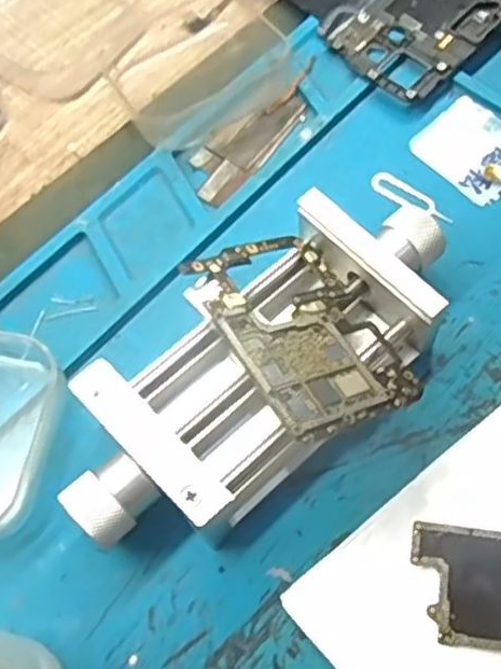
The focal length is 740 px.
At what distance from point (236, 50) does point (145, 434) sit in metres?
0.177

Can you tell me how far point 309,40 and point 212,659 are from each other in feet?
0.757

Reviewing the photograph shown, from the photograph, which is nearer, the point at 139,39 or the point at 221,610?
the point at 221,610

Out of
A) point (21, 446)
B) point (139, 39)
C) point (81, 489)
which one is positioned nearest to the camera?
point (81, 489)

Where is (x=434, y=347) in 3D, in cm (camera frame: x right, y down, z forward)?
(6.2, 0.5, 24.2)

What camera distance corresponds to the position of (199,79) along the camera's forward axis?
306 millimetres

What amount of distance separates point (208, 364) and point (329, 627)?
0.271 ft

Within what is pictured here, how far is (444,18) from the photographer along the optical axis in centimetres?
29.6

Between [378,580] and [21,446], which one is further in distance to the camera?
[21,446]

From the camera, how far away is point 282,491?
0.223 m

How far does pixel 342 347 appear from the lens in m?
0.210

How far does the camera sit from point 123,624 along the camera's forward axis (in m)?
0.209

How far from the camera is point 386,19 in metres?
0.301

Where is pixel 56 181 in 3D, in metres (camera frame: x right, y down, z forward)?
(-0.071, -0.055, 0.288)

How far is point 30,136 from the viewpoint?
0.980ft

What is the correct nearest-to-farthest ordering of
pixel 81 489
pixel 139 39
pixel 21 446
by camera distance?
pixel 81 489 < pixel 21 446 < pixel 139 39

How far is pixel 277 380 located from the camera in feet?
0.645

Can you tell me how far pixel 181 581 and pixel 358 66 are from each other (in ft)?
0.658

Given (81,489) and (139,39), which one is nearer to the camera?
(81,489)

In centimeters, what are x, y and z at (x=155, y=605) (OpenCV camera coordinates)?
(-2.7, 7.9, 21.1)

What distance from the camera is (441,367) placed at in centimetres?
23.8

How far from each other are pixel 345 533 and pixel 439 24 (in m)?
0.202

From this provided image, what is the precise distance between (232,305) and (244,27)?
0.492 ft
